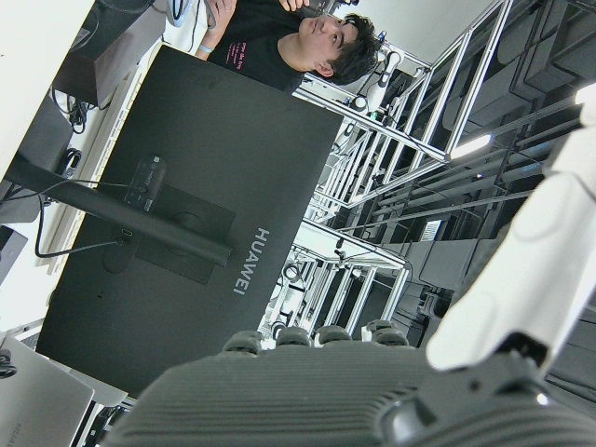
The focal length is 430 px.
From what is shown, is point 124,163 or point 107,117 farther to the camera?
point 107,117

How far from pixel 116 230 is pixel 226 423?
25.12 inches

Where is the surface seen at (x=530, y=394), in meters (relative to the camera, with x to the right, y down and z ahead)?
(0.040, 0.029, 0.074)

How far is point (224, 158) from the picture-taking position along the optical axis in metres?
0.668

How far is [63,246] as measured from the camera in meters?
0.832

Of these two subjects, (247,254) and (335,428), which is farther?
(247,254)

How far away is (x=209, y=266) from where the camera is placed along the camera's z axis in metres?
0.658

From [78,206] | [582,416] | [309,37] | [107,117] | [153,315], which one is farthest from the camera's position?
[309,37]

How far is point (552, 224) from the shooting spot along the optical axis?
86 mm

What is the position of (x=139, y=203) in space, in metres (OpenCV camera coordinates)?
(-0.247, -0.036, 0.666)

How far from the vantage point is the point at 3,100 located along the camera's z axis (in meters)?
0.418

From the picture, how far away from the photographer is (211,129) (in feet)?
2.201

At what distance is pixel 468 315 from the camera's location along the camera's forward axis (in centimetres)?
8.6

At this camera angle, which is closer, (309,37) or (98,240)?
(98,240)

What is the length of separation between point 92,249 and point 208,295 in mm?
192

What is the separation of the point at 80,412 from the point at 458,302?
818 mm

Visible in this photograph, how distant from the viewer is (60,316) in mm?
666

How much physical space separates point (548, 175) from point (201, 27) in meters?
1.209

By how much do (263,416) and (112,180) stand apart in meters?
0.654

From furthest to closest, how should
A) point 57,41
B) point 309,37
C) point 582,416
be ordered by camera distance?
point 309,37, point 57,41, point 582,416

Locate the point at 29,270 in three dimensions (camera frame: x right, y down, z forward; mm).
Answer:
(-491, 80, 784)

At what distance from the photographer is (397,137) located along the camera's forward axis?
7.523 feet

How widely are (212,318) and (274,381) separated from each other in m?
0.586
